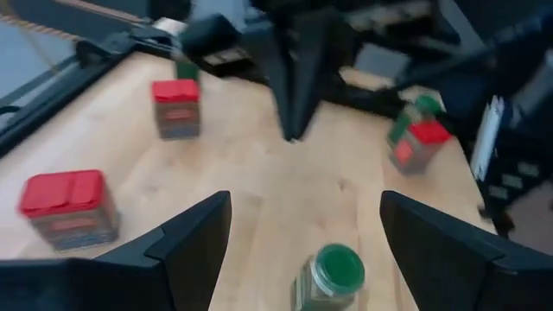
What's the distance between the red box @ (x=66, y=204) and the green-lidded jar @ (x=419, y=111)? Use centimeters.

About 50.1 centimeters, straight-line.

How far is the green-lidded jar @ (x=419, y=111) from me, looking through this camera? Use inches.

Maybe 18.6 inches.

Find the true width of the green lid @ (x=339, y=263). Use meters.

I'd put it at 0.042 meters.

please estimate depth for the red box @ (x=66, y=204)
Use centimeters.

I'd say 25.6 centimeters.

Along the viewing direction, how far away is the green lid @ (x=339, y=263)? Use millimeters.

Depth: 240 millimeters.

